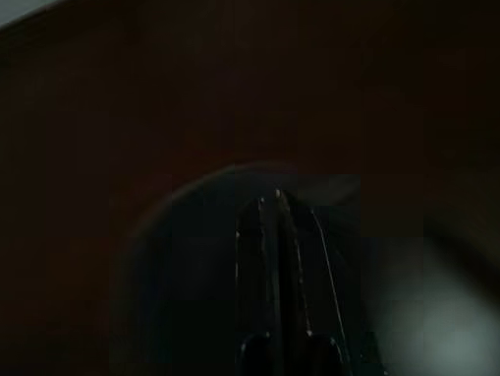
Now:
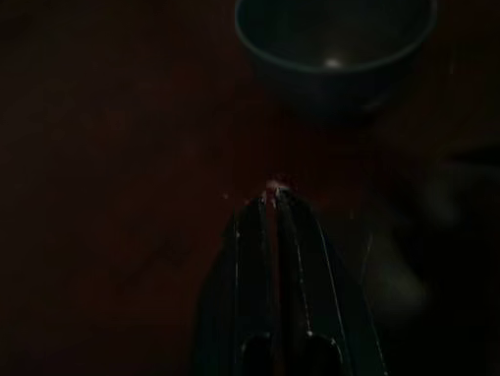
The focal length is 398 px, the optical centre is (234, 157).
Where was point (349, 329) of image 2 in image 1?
on the gripper
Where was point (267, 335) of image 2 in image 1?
on the gripper
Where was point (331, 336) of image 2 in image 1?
on the gripper
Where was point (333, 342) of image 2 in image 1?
on the gripper
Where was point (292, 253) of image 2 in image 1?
on the gripper
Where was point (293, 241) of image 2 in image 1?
on the gripper
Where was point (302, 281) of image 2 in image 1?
on the gripper
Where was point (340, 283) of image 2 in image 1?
on the gripper
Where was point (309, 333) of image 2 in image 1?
on the gripper
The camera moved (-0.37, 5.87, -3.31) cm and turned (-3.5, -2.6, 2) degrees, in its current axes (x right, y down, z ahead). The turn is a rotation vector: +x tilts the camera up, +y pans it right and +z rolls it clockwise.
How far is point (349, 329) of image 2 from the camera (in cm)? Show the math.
Same point in image 1: it moves with the camera, so can't triangulate
Estimated depth ~ 6.6 cm
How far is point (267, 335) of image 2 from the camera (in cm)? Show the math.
Same point in image 1: it moves with the camera, so can't triangulate
Estimated depth ~ 6.5 cm
